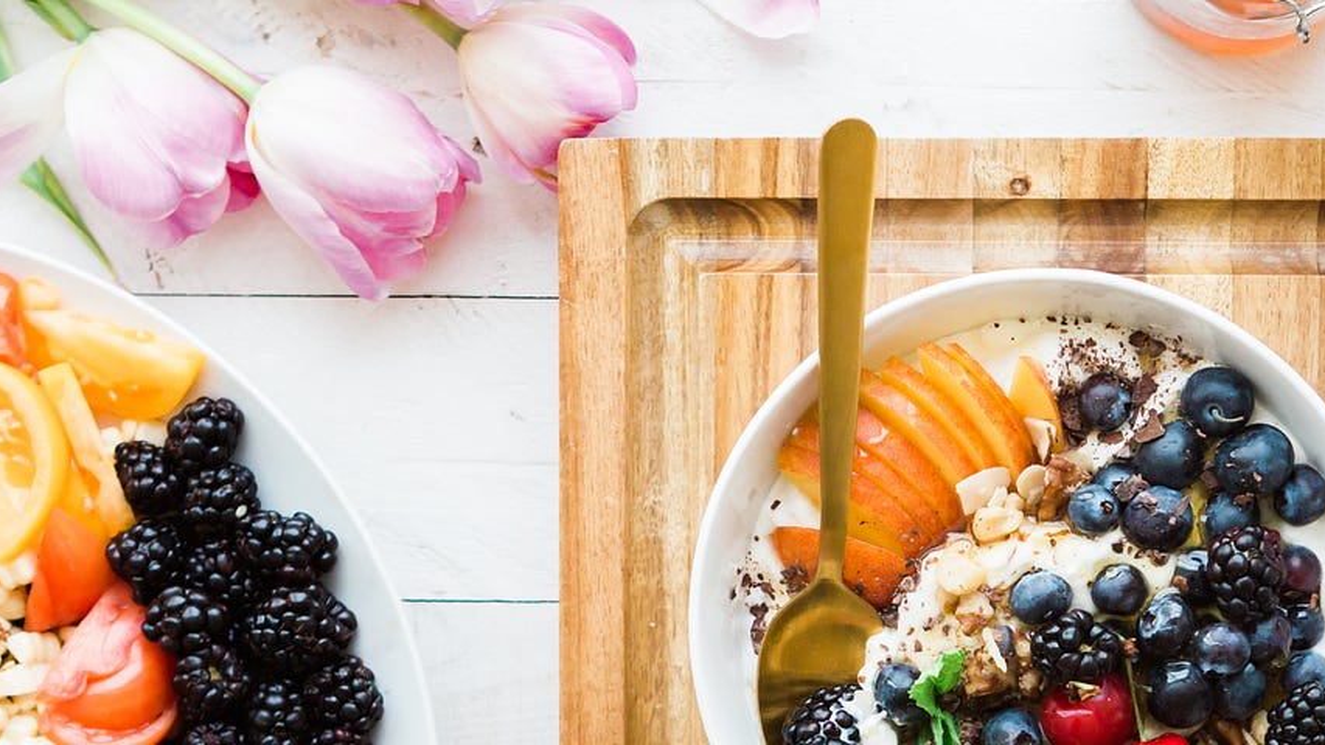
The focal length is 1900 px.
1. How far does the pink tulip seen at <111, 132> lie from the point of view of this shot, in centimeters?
43.8 cm.
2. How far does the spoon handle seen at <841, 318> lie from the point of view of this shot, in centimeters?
37.1 cm.
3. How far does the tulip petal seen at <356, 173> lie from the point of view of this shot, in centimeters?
43.3 cm.
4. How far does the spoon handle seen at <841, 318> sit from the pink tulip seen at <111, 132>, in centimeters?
18.6 cm.
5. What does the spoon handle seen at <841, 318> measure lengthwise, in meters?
0.088 m.
